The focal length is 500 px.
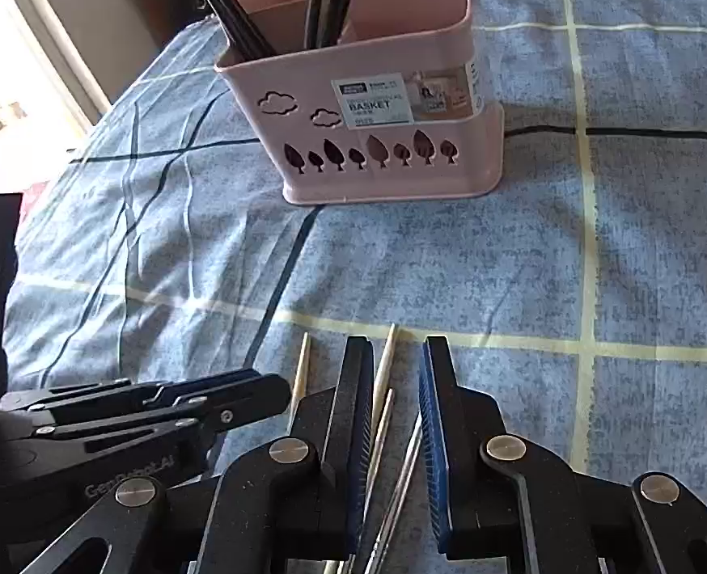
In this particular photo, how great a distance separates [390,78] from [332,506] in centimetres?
21.2

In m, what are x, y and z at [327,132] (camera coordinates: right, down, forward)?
(-0.016, -0.088, 0.277)

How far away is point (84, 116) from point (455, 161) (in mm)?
1515

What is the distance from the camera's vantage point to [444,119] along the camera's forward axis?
24.8 centimetres

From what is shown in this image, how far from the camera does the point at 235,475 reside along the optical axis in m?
0.076

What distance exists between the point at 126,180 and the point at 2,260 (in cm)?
31.4

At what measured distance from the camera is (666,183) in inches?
9.31

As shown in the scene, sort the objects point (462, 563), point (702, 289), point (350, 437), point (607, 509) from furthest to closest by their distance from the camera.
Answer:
1. point (702, 289)
2. point (462, 563)
3. point (350, 437)
4. point (607, 509)

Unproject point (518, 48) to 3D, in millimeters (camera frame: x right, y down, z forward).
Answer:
(133, -192, 355)

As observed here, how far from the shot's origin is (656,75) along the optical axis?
28.8cm

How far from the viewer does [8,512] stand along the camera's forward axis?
0.110 m

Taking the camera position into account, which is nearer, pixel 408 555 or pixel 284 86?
pixel 408 555

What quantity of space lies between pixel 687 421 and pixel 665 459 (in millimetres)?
19

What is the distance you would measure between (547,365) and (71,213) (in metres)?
0.434

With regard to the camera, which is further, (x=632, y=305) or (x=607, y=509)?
(x=632, y=305)

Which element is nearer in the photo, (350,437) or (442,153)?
(350,437)

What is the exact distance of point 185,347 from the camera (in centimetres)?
28.3

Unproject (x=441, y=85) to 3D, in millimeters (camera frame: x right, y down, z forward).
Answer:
(43, -99, 230)

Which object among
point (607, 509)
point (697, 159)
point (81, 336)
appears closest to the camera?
point (607, 509)

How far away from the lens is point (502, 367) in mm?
215

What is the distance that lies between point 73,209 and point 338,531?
46.5 cm

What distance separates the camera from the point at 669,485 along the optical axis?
6.4cm

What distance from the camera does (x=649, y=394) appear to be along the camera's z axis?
7.16 inches
